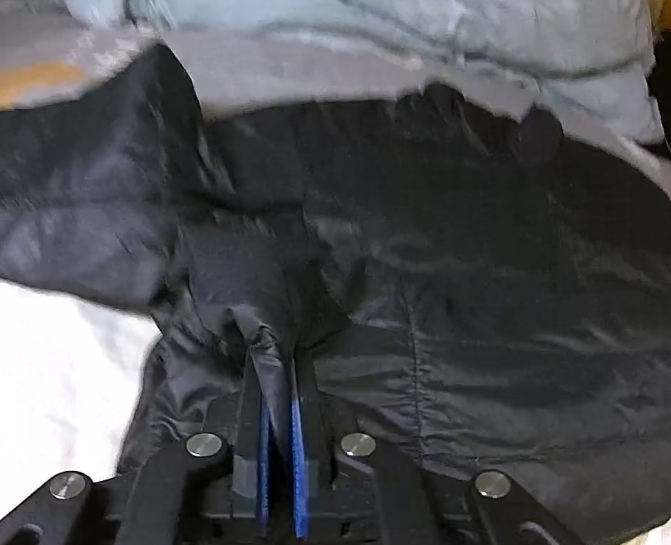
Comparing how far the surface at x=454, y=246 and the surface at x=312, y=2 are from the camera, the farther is the surface at x=312, y=2.
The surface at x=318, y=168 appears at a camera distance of 0.308 m.
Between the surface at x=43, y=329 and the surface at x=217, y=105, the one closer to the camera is the surface at x=43, y=329.
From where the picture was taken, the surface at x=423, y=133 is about 0.371 m away.
